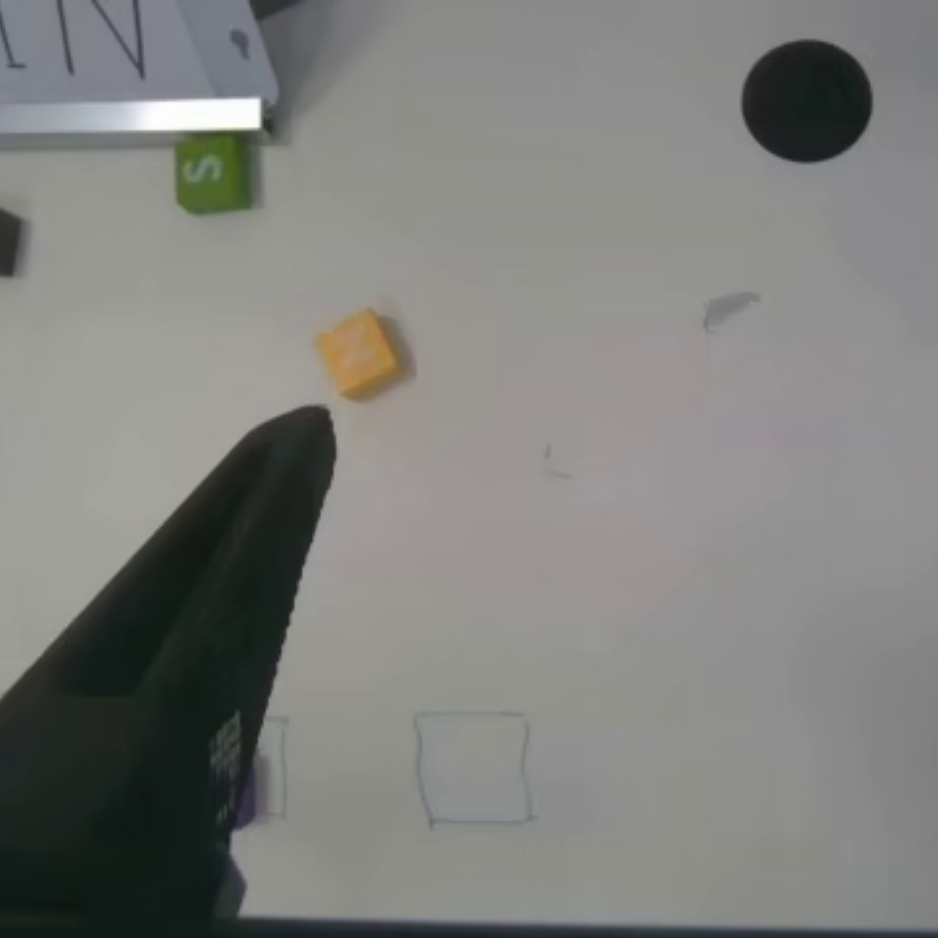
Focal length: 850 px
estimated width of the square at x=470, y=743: 4.7 cm
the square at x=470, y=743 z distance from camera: 37.2 cm
